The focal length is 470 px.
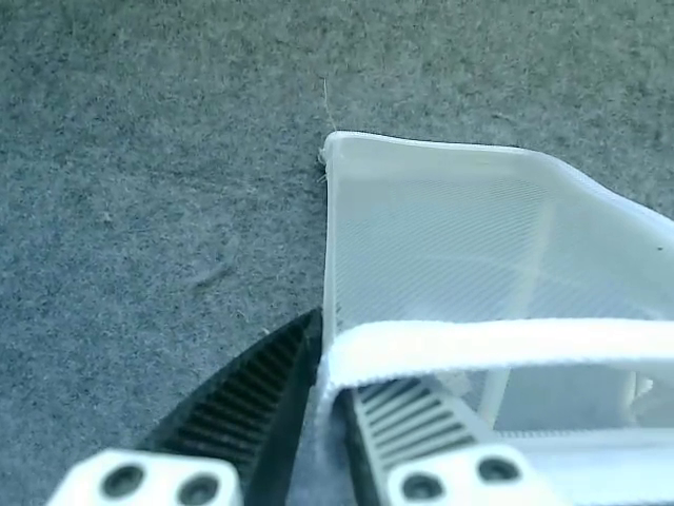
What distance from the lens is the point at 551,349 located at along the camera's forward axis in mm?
109

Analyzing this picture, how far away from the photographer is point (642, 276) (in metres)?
0.25

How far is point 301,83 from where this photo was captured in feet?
0.95

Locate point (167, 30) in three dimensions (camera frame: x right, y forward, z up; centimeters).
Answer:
(-10.4, 29.5, 13.7)

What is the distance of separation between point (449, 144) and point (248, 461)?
229mm

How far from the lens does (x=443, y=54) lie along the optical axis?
0.935 feet

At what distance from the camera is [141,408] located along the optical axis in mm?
295

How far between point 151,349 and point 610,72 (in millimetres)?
321

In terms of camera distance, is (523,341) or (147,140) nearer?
(523,341)

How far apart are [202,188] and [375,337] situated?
0.691ft

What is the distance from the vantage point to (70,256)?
298 millimetres

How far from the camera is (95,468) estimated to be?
0.251 ft

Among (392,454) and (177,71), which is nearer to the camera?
(392,454)

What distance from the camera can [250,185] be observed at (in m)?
0.29

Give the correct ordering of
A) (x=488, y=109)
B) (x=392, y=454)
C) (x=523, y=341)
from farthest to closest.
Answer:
1. (x=488, y=109)
2. (x=523, y=341)
3. (x=392, y=454)

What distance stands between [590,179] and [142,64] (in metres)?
0.28

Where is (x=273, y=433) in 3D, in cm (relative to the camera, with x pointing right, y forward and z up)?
(-1.2, 9.3, -3.5)
